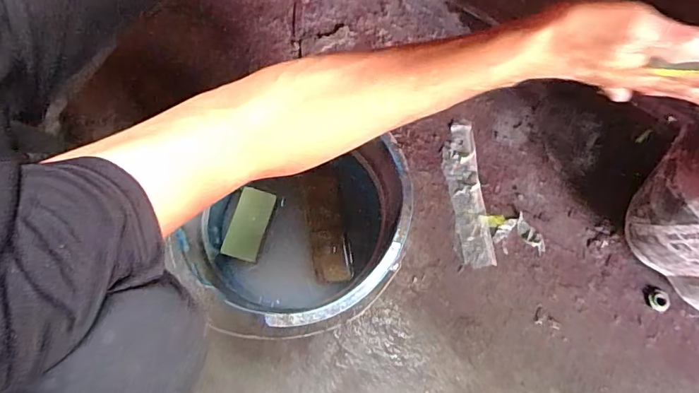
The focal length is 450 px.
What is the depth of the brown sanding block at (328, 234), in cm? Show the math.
Endpoints: (316, 173), (335, 282)
Actual size ≈ 15.3 cm
Size in the image = √((335 - 316)² + (282 - 173)²) = 111 px
Distance from the camera = focal length · actual size / size in the image = 450 · 15.3 / 111 = 62.0 cm
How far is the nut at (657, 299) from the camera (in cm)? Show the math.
Endpoints: (659, 289), (659, 312)
Actual size ≈ 3.6 cm
Size in the image = 312 - 289 = 23 px
Distance from the camera = focal length · actual size / size in the image = 450 · 3.6 / 23 = 70.4 cm
